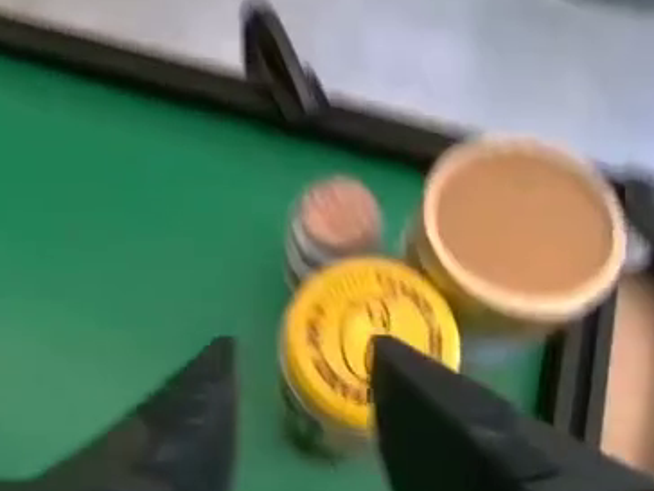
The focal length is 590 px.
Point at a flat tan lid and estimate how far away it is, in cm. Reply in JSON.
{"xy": [521, 231], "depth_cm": 17.8}
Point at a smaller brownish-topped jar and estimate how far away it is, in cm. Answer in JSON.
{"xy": [335, 218], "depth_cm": 23.5}
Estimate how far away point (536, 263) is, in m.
0.17
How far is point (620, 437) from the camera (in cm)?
25.3
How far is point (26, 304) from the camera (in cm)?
29.0
